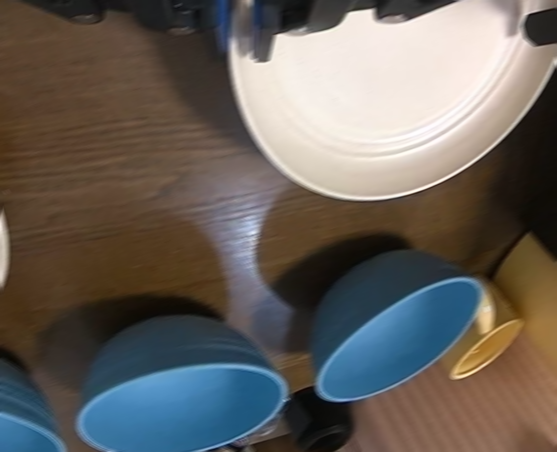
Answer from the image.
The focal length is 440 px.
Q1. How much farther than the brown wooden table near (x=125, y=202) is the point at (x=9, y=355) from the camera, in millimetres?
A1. 52 mm

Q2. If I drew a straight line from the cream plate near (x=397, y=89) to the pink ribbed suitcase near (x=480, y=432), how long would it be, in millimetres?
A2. 434 mm

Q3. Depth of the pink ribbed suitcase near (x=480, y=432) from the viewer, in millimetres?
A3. 437 mm

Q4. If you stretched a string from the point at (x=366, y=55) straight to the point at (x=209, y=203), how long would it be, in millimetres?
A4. 135 mm

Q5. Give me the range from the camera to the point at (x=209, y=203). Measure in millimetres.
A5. 269 mm

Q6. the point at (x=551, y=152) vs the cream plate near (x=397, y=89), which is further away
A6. the point at (x=551, y=152)

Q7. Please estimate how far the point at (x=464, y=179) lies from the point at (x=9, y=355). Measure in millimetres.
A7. 403 mm

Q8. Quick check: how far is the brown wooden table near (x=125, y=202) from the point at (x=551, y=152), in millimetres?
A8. 387 mm

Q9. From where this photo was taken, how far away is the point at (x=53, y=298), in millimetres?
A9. 275 mm

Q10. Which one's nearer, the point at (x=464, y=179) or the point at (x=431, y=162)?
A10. the point at (x=431, y=162)

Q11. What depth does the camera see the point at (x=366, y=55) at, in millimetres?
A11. 179 mm

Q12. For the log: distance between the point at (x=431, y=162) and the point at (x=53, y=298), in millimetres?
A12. 255 mm

